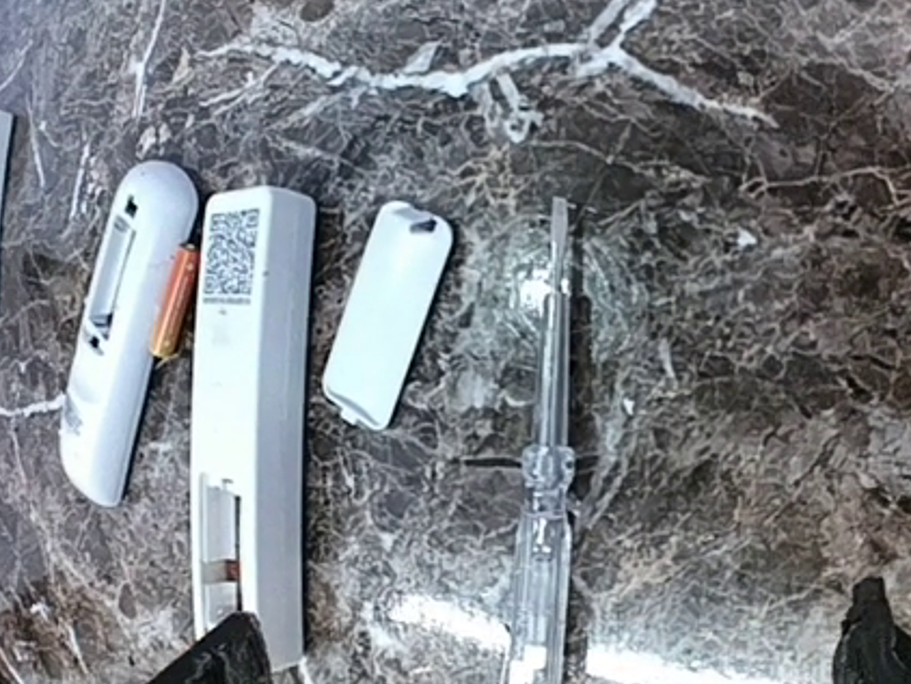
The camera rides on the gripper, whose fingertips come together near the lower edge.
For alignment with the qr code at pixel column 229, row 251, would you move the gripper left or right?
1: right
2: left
2

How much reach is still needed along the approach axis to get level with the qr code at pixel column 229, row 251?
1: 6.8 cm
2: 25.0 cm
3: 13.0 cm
3

